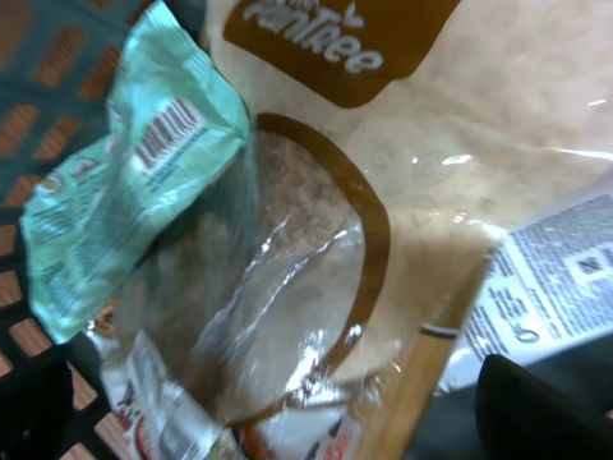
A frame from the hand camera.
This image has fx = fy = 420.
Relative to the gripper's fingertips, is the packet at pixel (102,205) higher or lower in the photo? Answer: higher
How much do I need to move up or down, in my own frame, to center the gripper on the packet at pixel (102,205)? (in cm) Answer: up: 0.7 cm
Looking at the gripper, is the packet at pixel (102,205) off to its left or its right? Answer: left
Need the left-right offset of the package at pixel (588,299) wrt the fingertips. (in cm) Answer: right: 10.5 cm
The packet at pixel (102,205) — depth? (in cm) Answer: 17.0 cm
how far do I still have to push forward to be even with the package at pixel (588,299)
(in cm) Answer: 3.9 cm
